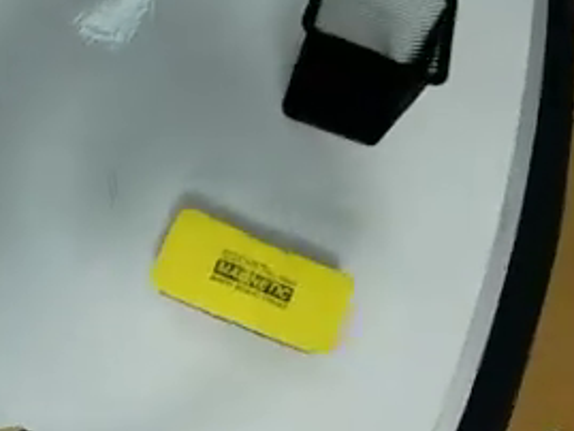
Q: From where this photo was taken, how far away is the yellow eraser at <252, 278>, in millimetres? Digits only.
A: 245
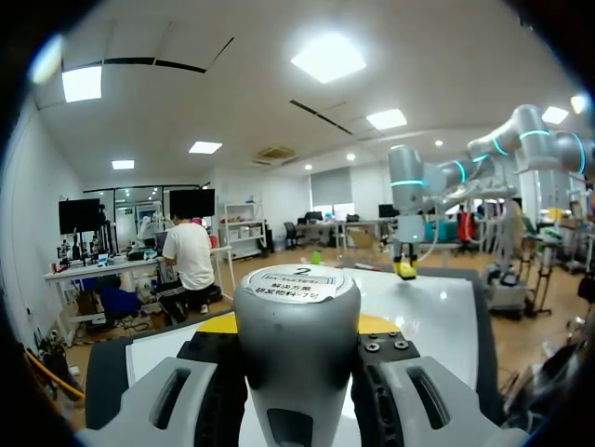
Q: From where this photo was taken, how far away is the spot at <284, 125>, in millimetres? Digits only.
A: 3094
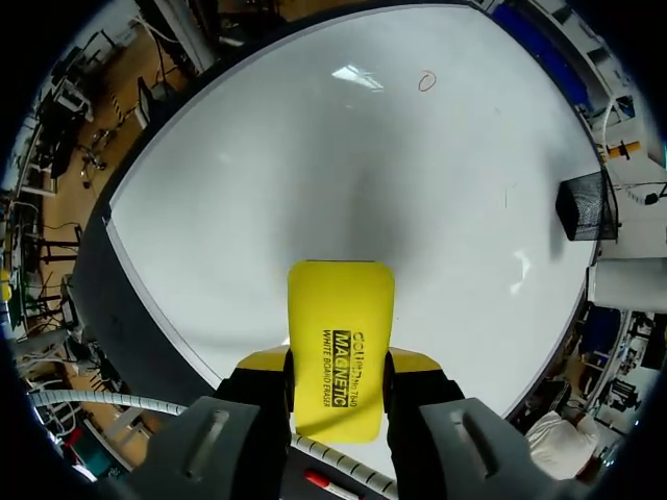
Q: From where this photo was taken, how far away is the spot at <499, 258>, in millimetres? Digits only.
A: 180
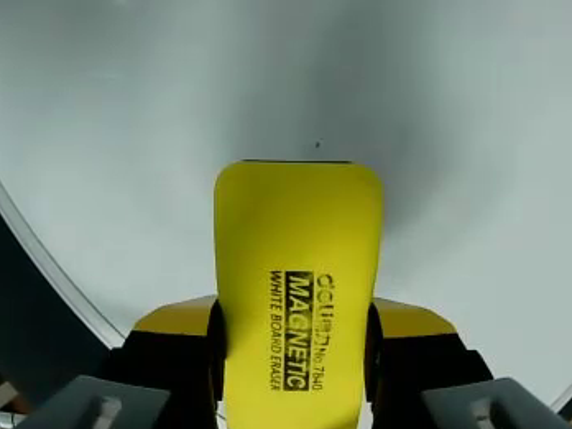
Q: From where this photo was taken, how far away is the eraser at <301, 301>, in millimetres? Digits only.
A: 96
